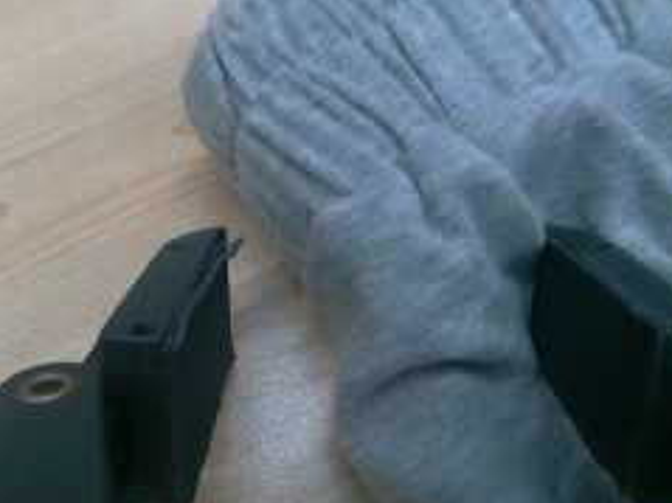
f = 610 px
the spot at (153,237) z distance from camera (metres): 0.121
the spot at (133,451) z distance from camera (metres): 0.070
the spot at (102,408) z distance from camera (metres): 0.063
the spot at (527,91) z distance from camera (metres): 0.099
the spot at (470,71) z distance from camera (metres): 0.098
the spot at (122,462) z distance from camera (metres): 0.069
